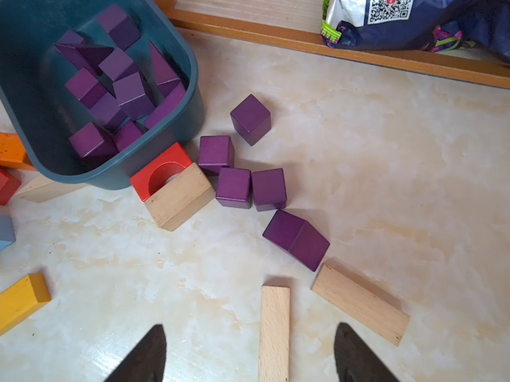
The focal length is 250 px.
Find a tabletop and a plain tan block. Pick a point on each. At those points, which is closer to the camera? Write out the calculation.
Tabletop: pixel (449, 197), depth: about 23.4 cm
Plain tan block: pixel (274, 340), depth: about 20.8 cm
Depths: 20.8 < 23.4
Answer: plain tan block
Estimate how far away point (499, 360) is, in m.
0.20
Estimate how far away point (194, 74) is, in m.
0.21
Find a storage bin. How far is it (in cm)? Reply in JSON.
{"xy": [15, 69], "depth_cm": 27.1}
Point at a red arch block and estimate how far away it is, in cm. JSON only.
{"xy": [160, 166], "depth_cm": 24.0}
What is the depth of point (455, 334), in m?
0.21
